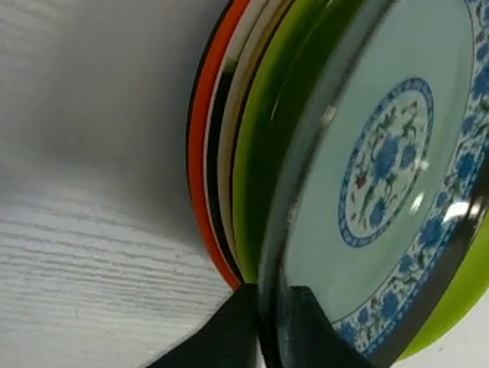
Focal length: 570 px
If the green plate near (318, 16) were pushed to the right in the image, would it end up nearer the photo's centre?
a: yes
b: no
b
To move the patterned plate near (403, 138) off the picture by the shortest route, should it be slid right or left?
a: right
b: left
a
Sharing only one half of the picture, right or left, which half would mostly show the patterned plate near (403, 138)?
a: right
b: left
a
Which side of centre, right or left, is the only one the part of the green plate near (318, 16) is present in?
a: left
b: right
b
